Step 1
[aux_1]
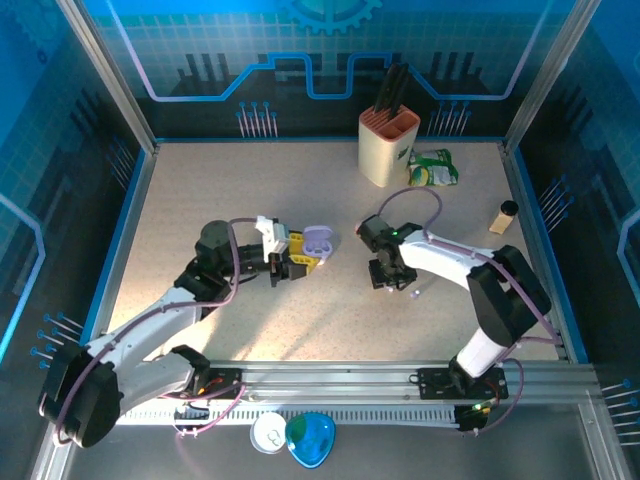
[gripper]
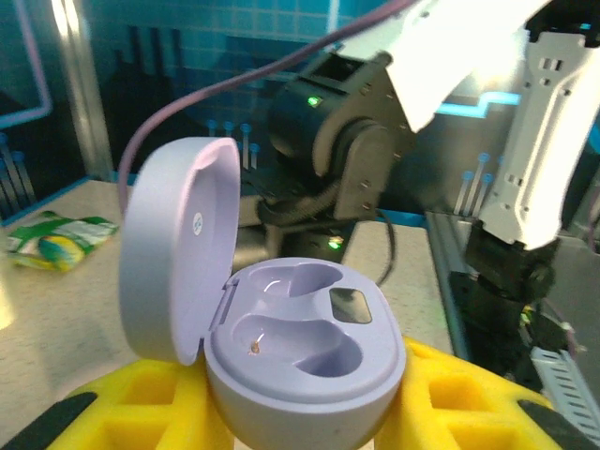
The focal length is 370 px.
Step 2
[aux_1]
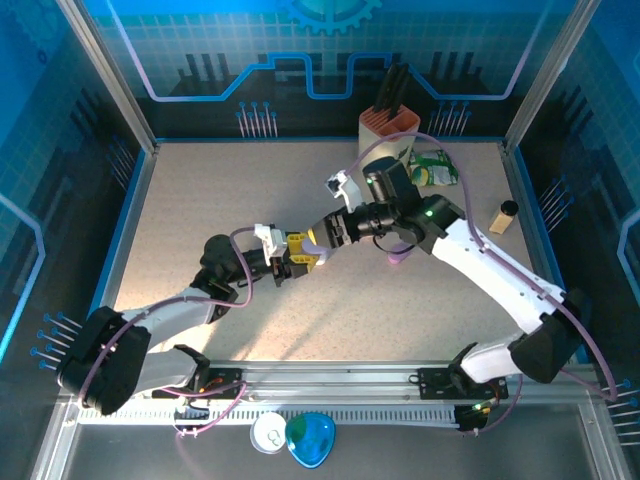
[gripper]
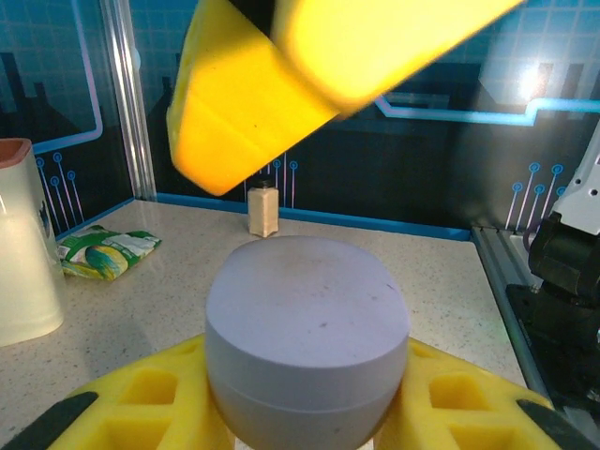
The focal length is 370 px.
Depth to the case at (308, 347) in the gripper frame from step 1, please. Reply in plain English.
Depth: 0.071 m.
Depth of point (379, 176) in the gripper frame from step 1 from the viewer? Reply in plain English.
About 0.211 m.
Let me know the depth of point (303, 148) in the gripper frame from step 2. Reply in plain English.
0.738 m, roughly.
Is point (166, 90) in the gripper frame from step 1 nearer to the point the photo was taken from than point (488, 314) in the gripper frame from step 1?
no
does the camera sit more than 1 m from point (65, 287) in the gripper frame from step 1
no
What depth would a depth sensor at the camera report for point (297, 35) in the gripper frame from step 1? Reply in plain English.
Depth: 0.638 m.
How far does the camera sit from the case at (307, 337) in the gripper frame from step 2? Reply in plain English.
It's 0.057 m away.
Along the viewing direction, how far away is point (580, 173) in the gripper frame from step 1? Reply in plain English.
The depth is 0.647 m.
